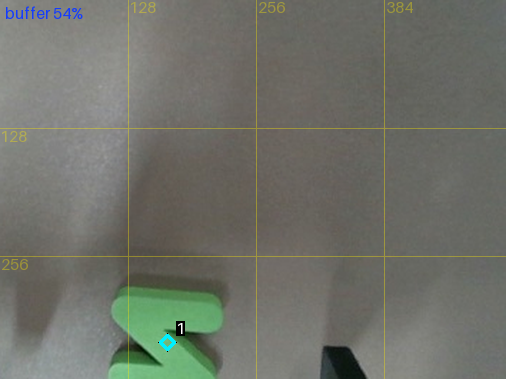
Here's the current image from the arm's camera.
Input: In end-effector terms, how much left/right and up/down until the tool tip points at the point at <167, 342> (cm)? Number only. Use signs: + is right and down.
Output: [+0.3, -1.1]
